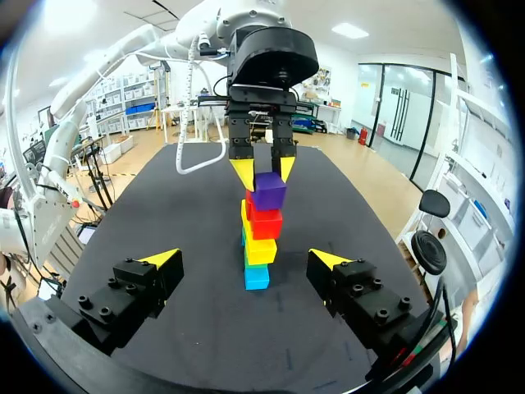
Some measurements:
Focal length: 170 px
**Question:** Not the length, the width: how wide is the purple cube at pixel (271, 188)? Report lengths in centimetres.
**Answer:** roughly 3.2 centimetres

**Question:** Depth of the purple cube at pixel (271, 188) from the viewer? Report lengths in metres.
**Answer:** roughly 0.176 metres

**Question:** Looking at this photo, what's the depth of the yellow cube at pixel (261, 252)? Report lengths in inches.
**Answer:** roughly 7.2 inches

